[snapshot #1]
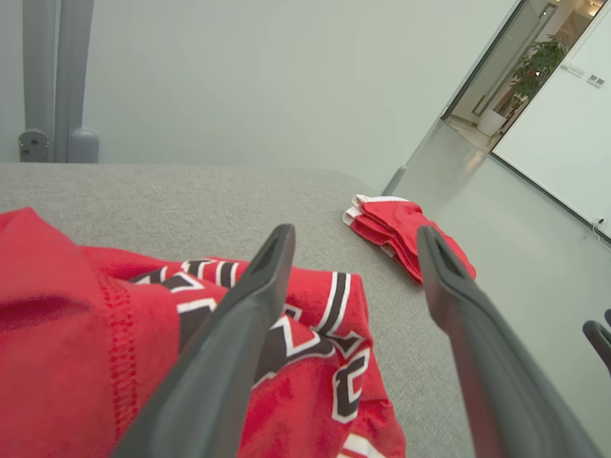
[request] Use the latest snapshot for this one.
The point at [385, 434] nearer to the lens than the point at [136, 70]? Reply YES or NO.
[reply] YES
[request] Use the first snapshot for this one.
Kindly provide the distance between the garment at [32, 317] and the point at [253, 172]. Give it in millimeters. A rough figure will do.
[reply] 367 mm
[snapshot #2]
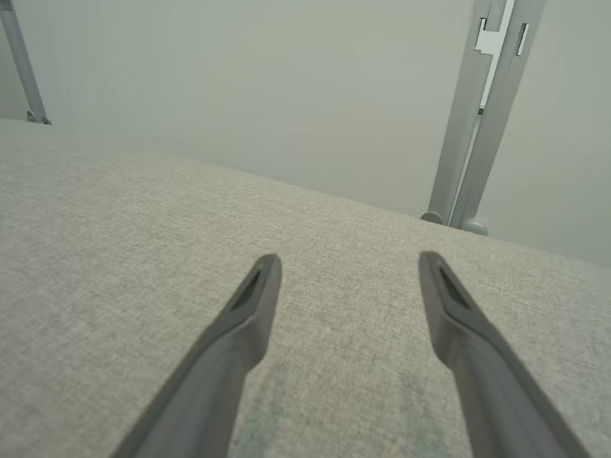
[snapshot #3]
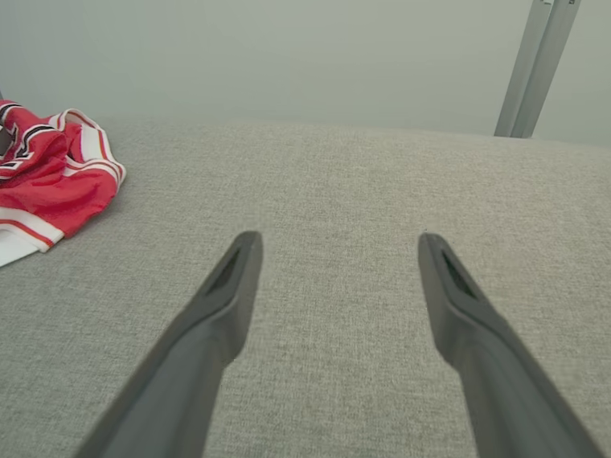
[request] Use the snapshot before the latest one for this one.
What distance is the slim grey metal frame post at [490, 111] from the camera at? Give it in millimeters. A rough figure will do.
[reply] 444 mm
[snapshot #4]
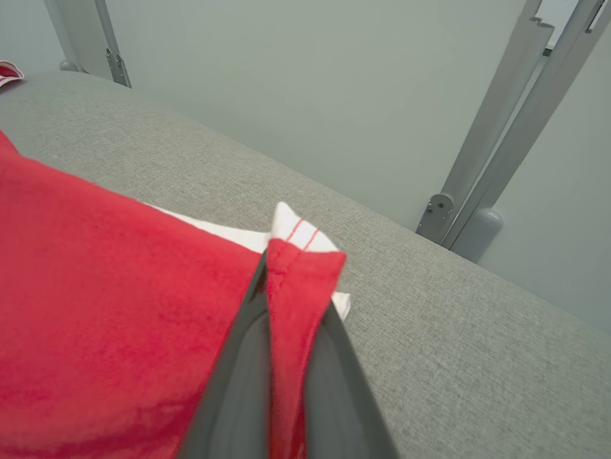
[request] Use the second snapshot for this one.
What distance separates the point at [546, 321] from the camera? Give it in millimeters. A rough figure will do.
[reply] 156 mm
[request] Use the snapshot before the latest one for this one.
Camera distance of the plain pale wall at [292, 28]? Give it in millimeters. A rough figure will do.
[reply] 643 mm
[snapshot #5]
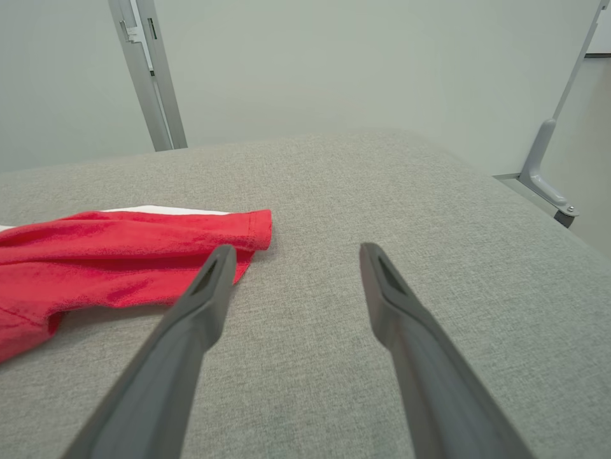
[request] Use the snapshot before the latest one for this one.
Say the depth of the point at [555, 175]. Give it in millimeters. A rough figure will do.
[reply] 402 mm
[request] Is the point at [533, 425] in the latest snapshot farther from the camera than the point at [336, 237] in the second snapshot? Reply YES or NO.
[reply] NO
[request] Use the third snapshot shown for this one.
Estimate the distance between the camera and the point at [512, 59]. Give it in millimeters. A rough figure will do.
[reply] 622 mm
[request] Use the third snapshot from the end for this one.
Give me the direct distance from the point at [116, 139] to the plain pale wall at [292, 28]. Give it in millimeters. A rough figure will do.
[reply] 386 mm
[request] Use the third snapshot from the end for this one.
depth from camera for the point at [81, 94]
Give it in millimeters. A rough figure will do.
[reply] 769 mm
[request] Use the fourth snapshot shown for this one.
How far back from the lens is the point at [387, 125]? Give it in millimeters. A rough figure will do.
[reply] 491 mm
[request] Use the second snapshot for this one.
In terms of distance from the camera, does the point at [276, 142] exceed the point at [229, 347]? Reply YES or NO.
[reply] YES
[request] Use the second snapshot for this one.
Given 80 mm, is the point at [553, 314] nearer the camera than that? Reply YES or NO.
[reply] NO
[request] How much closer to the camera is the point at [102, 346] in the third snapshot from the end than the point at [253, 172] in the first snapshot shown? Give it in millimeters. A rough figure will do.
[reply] 239 mm
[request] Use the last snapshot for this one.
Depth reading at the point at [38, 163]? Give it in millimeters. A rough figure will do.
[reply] 642 mm
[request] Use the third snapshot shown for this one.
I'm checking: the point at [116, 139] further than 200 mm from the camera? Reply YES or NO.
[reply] YES
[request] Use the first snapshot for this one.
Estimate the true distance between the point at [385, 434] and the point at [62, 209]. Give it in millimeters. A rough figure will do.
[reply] 283 mm
